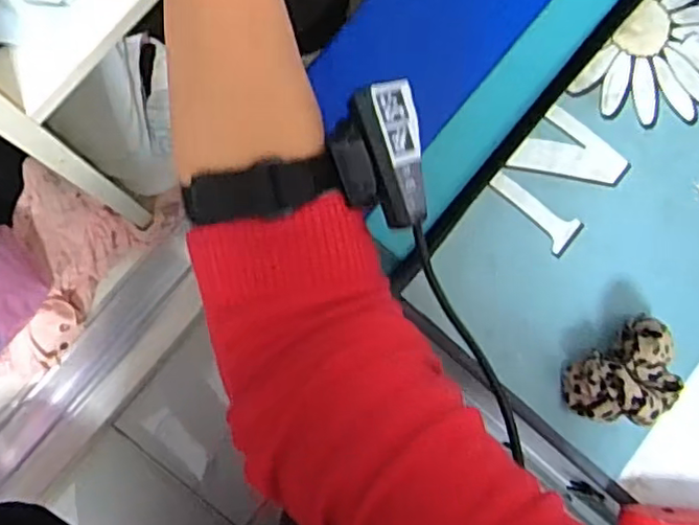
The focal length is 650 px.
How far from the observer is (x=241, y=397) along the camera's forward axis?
0.987 ft

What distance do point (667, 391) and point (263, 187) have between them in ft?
0.77

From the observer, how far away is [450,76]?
41.5 cm

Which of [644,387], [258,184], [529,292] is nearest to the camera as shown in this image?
[258,184]

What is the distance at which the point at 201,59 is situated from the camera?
299 millimetres

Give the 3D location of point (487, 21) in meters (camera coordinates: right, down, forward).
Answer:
(0.090, -0.156, 0.422)

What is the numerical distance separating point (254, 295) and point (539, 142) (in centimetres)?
19.5

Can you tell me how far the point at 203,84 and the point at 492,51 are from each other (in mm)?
204

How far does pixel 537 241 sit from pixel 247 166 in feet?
0.59

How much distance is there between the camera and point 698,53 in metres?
0.40

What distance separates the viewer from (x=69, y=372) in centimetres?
70.6

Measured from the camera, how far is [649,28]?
393 millimetres

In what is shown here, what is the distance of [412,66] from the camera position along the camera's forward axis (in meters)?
0.42

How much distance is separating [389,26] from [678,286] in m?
0.24

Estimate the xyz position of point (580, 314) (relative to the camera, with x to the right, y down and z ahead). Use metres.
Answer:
(0.135, 0.030, 0.379)

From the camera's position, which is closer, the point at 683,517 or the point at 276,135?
the point at 276,135

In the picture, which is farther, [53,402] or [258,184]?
[53,402]

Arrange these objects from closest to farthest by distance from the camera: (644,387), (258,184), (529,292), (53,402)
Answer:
(258,184) → (644,387) → (529,292) → (53,402)

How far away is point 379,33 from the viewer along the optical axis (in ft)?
1.38

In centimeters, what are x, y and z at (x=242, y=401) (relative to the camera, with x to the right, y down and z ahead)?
(-4.9, 6.4, 29.9)

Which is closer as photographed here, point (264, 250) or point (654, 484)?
point (264, 250)

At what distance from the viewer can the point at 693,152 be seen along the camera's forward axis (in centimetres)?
39.3

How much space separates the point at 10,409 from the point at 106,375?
0.357ft
